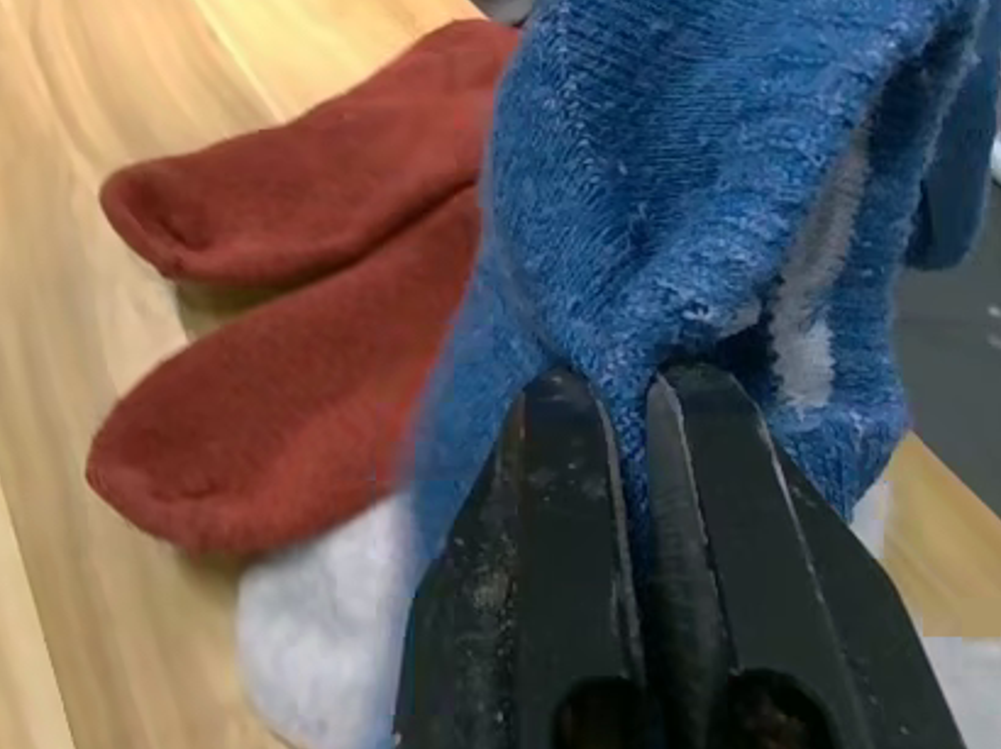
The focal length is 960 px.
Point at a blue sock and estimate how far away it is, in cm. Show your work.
Position in the image: (740, 64)
Edge pixels: (484, 180), (892, 279)
Size in pixels = sqrt((892 - 484)^2 + (279 - 180)^2) = 420 px
Real size: about 5.2 cm
Depth = focal length * real size / size in pixels = 960 * 5.2 / 420 = 11.9 cm
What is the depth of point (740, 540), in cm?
6.7
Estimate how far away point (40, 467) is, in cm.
29.8
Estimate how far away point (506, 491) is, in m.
0.074
